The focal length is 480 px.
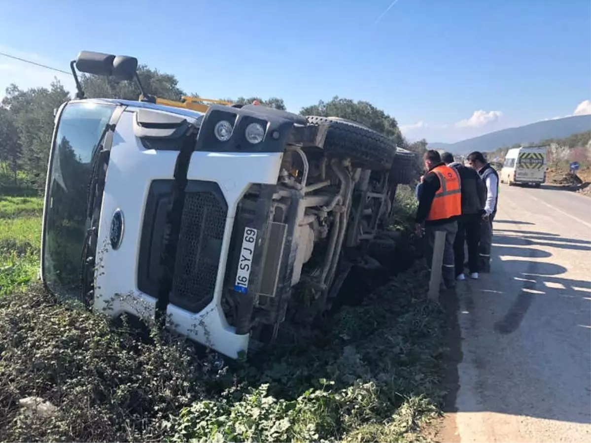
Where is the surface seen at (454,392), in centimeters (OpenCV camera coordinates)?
(104, 113, 316)

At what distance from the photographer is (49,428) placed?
2524mm

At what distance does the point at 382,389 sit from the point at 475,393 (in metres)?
0.68

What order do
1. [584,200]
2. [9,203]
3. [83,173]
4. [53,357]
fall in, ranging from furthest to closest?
[9,203] → [584,200] → [83,173] → [53,357]

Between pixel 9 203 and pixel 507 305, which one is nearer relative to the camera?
pixel 507 305

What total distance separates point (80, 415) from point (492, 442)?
2.25m

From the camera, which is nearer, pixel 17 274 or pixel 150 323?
pixel 150 323

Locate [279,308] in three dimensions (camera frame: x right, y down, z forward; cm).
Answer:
(-11, 60, 331)

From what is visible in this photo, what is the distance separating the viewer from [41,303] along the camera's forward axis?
3970 mm

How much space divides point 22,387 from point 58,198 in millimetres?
1522

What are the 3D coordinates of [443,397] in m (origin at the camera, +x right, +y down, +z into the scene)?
(0.94, 1.12, 3.05)

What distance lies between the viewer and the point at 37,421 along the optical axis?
2561mm

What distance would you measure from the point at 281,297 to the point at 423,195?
2.77 meters

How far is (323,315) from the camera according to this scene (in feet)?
14.2

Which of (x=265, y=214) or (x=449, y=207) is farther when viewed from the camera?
(x=449, y=207)

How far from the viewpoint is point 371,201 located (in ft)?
18.4

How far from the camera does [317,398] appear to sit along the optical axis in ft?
9.13

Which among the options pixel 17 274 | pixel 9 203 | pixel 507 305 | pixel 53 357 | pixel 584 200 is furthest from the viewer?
pixel 9 203

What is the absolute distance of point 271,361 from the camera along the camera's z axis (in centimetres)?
332

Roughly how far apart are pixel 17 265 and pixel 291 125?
5.72 meters

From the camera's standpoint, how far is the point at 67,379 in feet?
9.32

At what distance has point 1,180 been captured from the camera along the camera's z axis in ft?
105

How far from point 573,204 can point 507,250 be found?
1114cm
